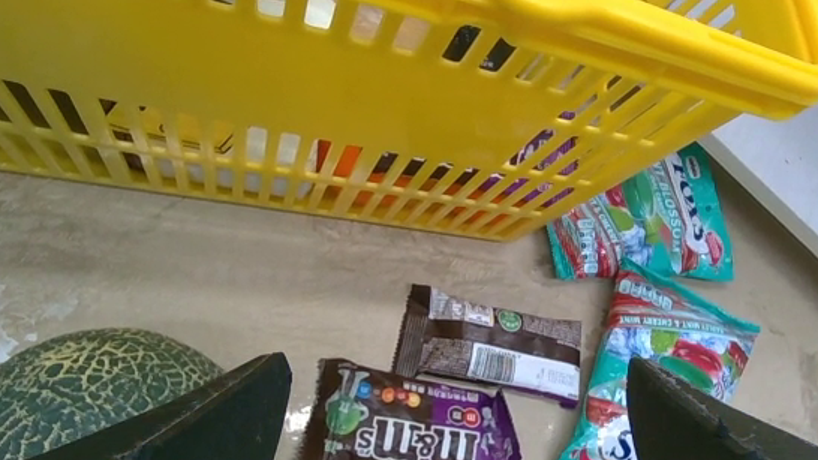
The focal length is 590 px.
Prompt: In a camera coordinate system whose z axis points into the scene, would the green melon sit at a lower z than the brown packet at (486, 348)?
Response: yes

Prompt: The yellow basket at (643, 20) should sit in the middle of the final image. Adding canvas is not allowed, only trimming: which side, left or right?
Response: left

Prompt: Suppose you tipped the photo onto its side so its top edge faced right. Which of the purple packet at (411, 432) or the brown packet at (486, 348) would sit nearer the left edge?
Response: the purple packet

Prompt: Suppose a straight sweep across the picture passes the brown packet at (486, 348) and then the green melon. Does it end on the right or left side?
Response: left

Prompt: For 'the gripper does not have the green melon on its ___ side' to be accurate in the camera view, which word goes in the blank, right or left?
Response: right

